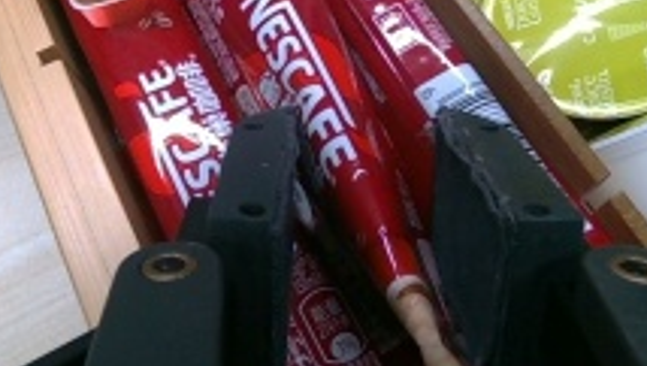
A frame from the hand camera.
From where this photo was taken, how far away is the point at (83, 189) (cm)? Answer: approximately 10.9 cm
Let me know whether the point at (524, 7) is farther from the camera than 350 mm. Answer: no
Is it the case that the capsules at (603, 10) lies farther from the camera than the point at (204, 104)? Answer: yes
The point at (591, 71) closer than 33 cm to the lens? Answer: yes
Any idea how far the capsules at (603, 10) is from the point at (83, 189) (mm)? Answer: approximately 116 mm
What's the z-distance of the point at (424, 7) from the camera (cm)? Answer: approximately 11.6 cm
